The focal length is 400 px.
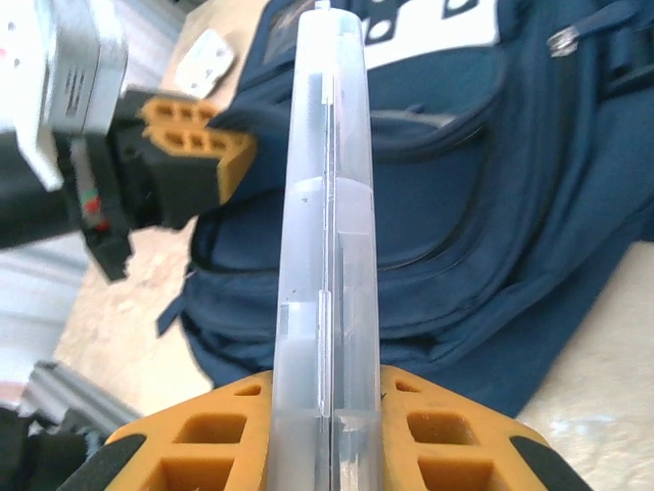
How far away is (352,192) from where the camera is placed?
0.079m

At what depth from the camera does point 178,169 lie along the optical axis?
0.200 metres

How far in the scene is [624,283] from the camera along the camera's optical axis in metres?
0.205

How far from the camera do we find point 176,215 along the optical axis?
22.3cm

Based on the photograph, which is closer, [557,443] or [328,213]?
[328,213]

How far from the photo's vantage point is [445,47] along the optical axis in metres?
0.252

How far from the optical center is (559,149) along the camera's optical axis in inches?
8.00

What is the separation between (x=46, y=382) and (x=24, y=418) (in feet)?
0.855

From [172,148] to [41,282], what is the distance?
0.648 metres

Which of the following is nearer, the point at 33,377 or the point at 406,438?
the point at 406,438

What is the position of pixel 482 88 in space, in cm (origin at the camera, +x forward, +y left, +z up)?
(21.6, -8.5, 8.3)

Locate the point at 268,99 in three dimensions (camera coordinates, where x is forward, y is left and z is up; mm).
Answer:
(347, 49, 124)

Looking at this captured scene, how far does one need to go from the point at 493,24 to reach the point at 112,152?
0.226 m

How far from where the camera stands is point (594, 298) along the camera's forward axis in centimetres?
20.4

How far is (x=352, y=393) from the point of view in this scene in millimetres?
61

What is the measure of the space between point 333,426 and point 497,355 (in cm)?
18.2

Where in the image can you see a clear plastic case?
(325, 204)

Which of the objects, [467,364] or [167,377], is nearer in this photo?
[467,364]
